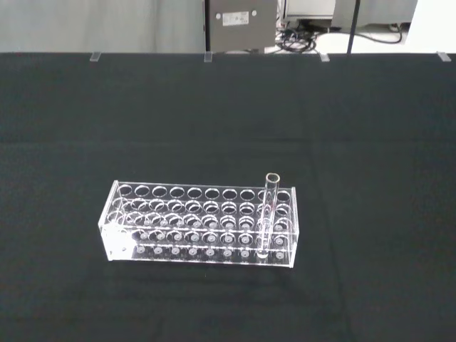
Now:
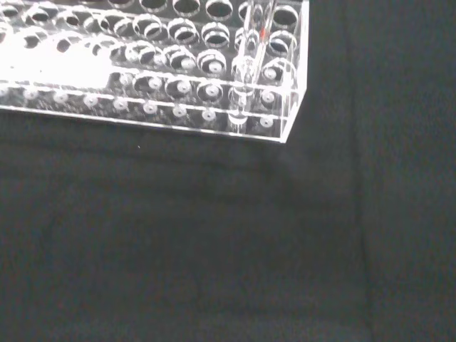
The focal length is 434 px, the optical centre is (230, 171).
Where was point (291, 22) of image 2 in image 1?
[287, 199]
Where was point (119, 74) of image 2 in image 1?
[193, 233]
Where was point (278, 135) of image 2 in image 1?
[287, 263]
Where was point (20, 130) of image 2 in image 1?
[135, 272]
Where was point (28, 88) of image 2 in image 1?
[139, 246]
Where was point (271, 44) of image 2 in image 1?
[277, 211]
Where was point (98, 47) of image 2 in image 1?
[182, 220]
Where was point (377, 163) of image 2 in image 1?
[350, 276]
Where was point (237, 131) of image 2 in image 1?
[263, 262]
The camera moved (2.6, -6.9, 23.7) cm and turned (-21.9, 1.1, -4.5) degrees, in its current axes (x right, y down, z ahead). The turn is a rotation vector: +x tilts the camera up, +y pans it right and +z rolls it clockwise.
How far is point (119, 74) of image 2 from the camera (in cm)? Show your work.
Match in image 1: (193, 233)
Lens distortion: small
Without the rotation = (193, 233) rotated by (21.9, -1.1, 4.5) degrees = (185, 61)
Disparity in x = 185 - 119 = 66 px
Pixels from centre = 185 - 230 = -45 px
Depth = (focal length * move right - pixels from centre * move ahead) / disparity = (434 * 2.6 - (-45) * 23.7) / 66 = (1128.4 - (-1066.5)) / 66 = 2194.9 / 66 = 33.3 cm
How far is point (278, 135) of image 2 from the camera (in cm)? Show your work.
Match in image 1: (287, 263)
Lens distortion: small
Without the rotation = (287, 263) rotated by (21.9, -1.1, 4.5) degrees = (277, 99)
Disparity in y = 99 - 135 = -36 px
Pixels from centre = 99 - 171 = -72 px
Depth = (focal length * move down - pixels from centre * move ahead) / disparity = (434 * (-6.9) - (-72) * 23.7) / (-36) = (-2994.6 - (-1706.4)) / (-36) = -1288.2 / (-36) = 35.8 cm
